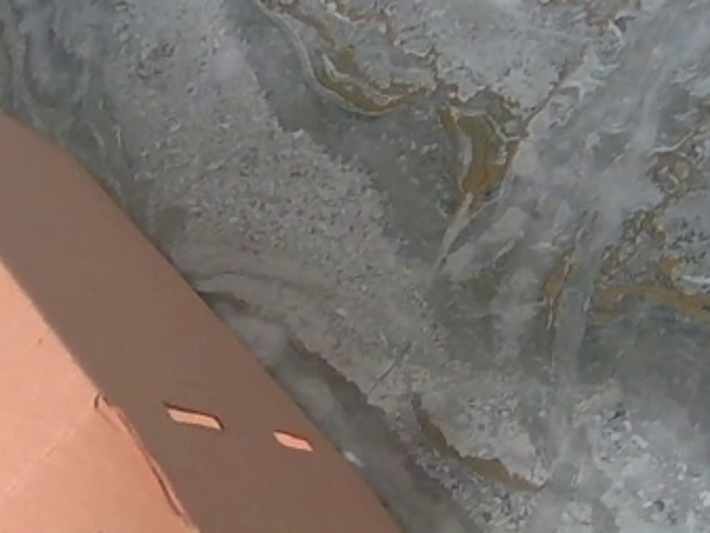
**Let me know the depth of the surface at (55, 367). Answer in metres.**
0.14

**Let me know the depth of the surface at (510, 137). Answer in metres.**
0.23

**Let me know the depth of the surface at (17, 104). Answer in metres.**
0.31

